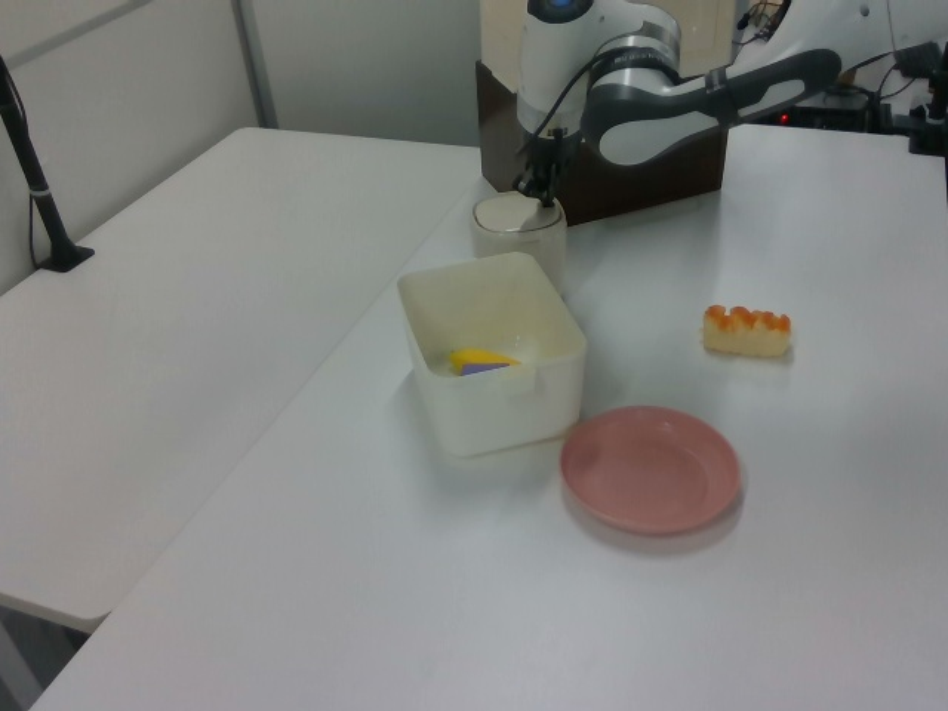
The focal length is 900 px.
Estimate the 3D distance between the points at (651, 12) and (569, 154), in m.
0.212
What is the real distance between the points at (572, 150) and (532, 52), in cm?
18.2
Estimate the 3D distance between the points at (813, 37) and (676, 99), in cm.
13.9
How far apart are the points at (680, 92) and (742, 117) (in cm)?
7.0
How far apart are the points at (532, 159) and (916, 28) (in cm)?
45.8
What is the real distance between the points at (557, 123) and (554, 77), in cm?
7.7
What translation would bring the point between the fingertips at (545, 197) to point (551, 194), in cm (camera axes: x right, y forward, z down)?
0.7, -1.3, -0.2
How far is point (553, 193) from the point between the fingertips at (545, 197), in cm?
2.1
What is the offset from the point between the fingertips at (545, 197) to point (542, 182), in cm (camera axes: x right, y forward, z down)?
-0.8, -5.0, -1.1
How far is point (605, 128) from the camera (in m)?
0.947
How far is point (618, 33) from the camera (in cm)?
96.5
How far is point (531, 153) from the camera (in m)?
1.144
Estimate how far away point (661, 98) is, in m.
0.926
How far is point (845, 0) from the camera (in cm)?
85.6
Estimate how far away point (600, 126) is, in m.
0.950
